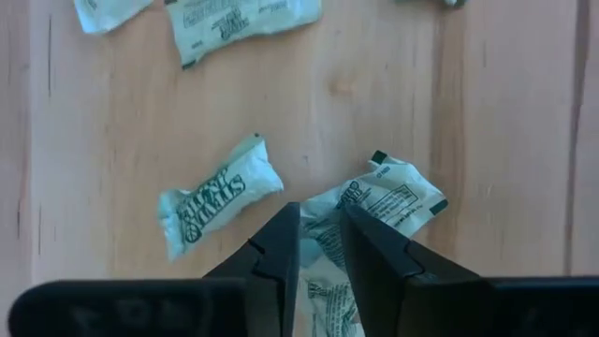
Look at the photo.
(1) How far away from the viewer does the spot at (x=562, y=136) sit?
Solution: 99 mm
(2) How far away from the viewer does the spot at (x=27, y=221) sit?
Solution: 143 mm
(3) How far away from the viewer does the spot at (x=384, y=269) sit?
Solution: 70 mm
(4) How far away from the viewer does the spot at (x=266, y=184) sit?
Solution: 111 mm
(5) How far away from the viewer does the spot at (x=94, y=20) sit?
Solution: 124 mm
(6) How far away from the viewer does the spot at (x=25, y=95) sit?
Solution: 141 mm
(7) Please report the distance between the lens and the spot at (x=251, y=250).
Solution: 70 mm
